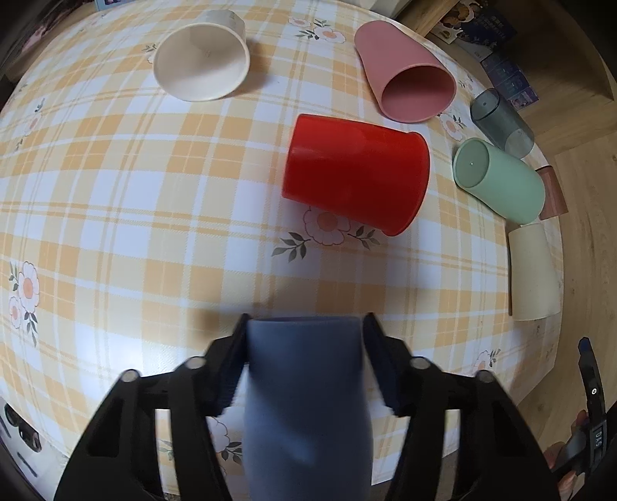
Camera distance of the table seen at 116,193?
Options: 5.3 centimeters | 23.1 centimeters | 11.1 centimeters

11.1 centimeters

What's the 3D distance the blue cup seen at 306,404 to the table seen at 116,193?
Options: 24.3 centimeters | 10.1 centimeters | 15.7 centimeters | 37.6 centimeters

15.7 centimeters

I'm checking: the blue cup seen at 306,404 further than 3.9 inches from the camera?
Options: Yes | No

No

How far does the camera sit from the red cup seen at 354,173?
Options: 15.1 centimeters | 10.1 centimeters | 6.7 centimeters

10.1 centimeters

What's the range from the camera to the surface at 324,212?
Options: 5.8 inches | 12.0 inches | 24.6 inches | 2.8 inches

5.8 inches

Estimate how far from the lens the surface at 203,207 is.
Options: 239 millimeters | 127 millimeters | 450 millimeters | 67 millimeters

127 millimeters

